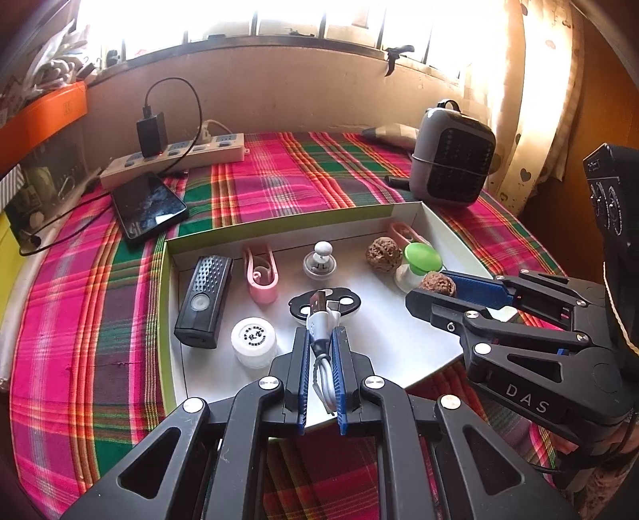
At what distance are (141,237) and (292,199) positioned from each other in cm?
17.2

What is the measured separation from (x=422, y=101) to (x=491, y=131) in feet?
1.219

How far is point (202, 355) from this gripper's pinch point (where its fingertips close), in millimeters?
78

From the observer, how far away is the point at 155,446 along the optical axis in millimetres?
45

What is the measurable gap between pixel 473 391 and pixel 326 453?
114 millimetres

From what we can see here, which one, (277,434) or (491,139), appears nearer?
(277,434)

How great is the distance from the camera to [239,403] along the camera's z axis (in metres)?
0.067

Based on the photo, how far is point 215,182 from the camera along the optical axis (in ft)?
0.926

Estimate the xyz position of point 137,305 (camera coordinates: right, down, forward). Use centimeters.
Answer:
(-14.6, 2.7, 15.8)

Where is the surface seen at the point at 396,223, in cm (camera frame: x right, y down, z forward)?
(7.5, -4.8, 22.9)

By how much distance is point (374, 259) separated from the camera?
0.640 feet

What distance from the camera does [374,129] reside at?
17.62 inches

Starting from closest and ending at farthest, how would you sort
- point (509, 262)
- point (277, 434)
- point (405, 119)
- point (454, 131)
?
point (277, 434) → point (454, 131) → point (509, 262) → point (405, 119)

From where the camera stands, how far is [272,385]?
0.076 meters

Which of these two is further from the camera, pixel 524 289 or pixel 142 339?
pixel 142 339

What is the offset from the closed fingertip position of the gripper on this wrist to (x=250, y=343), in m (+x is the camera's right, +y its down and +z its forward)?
(-0.039, 0.006, 0.002)

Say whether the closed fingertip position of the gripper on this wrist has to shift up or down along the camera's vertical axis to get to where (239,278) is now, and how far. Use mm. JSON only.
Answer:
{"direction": "up", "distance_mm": 30}

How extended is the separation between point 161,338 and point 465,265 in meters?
0.240

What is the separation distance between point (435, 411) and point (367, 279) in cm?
14.2

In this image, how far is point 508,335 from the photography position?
0.082m

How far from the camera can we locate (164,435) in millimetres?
49

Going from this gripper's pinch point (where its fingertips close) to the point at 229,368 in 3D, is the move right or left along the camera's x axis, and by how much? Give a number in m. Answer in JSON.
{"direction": "left", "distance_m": 0.056}

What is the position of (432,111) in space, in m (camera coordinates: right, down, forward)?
(0.136, -0.194, 0.228)

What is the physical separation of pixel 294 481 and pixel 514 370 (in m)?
0.121

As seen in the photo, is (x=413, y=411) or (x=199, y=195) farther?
(x=199, y=195)

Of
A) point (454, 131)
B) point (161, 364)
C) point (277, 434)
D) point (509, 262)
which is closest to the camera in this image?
point (277, 434)

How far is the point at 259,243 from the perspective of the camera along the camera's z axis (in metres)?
0.195
